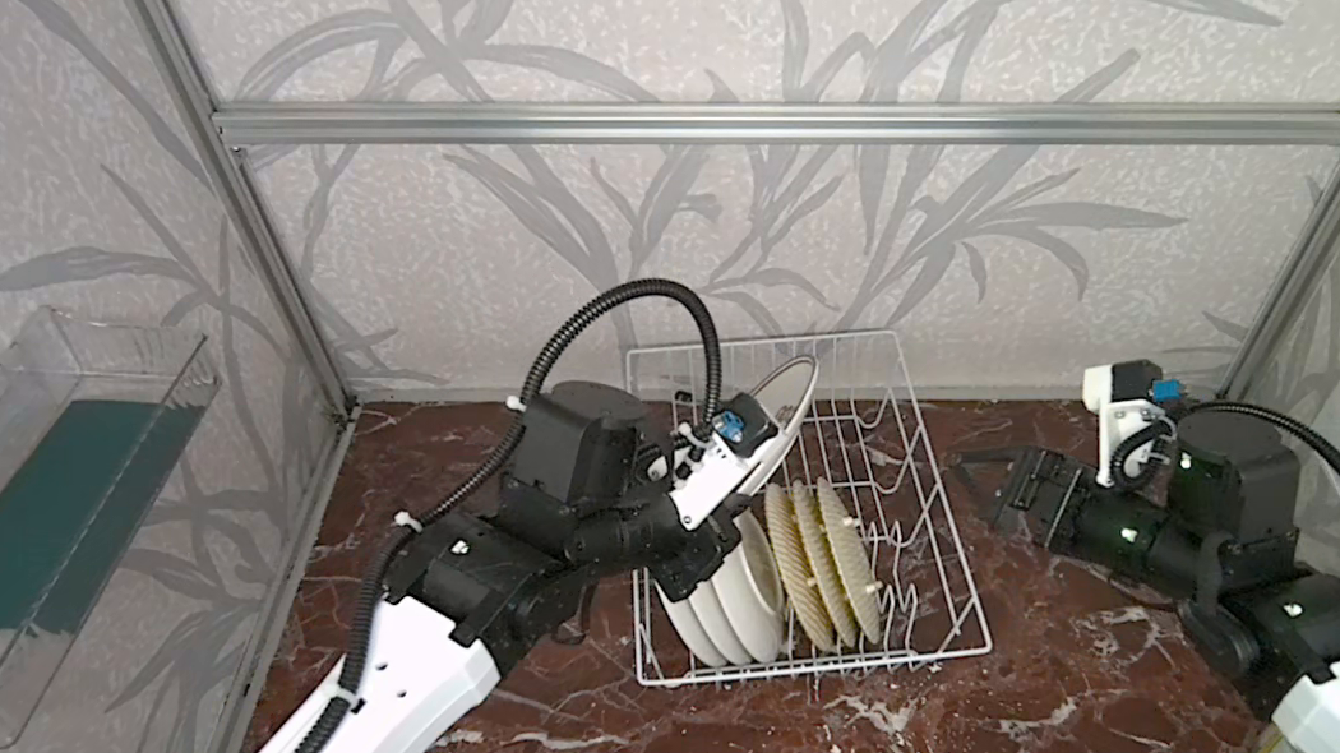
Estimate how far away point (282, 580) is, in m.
1.113
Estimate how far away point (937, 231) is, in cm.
109.7
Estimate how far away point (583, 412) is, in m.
0.526
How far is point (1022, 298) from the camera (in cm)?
117.4
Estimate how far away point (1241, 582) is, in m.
0.567
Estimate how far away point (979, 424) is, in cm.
121.7
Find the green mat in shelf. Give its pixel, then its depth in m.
(102, 474), 0.668 m
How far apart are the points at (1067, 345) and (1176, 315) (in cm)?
13.4
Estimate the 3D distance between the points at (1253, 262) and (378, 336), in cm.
108.4
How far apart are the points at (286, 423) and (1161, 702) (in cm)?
105.3
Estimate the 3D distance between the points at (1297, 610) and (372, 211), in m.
0.981
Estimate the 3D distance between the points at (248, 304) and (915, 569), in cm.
82.0
